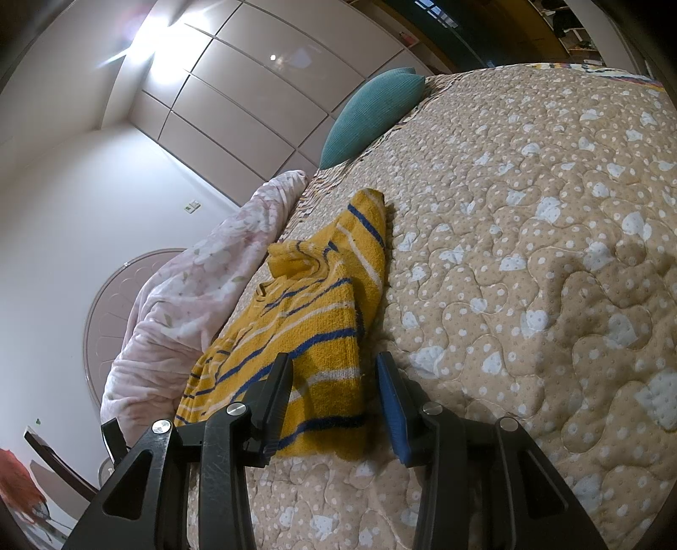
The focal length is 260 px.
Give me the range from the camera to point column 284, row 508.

About 12.1 cm.

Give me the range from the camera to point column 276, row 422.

About 8.0 cm.

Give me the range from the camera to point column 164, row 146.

About 191.5 cm.

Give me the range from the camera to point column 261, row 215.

About 102.9 cm.

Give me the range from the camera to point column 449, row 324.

About 11.7 cm.

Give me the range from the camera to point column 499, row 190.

About 13.4 cm.

